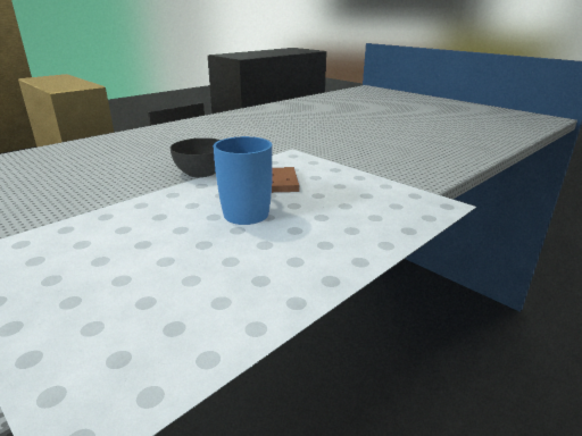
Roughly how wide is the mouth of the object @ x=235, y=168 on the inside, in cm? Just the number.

7.8

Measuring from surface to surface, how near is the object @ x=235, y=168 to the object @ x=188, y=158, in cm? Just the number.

10.1

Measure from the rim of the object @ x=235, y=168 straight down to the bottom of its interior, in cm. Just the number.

10.9

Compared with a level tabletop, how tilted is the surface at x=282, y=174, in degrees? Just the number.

0

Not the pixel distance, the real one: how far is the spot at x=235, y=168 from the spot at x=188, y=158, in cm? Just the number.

21.1

